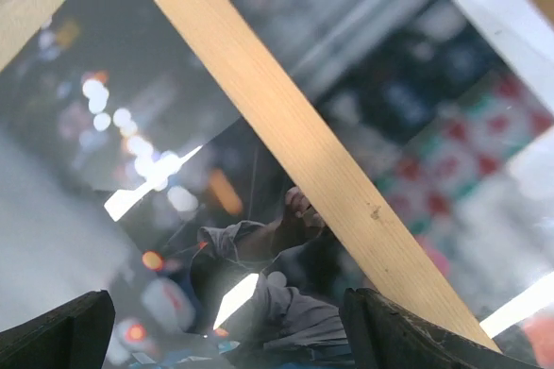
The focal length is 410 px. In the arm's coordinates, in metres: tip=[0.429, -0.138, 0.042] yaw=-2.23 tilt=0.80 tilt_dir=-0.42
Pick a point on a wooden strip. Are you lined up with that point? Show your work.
Wooden strip: at (288, 125)
Where the gripper would land, going straight down: (244, 287)
Gap right in the image: about 0.021 m
Gap up in the image: about 0.061 m
Image right, in the arm's axes = (cos(yaw), sin(yaw)) = (cos(-2.23), sin(-2.23)) = (-0.612, -0.790)
Image up, in the arm's axes = (-sin(yaw), cos(yaw)) = (0.790, -0.612)
Move = gap right * image right + gap up * image up = 0.021 * (-0.612, -0.790) + 0.061 * (0.790, -0.612) = (0.035, -0.054) m
Target = tip + move = (0.429, -0.138) + (0.035, -0.054) = (0.464, -0.192) m
Length of the move = sqrt(0.035^2 + (-0.054)^2) = 0.064 m
Lined up (within 0.02 m)? 0.064 >= 0.02, so no
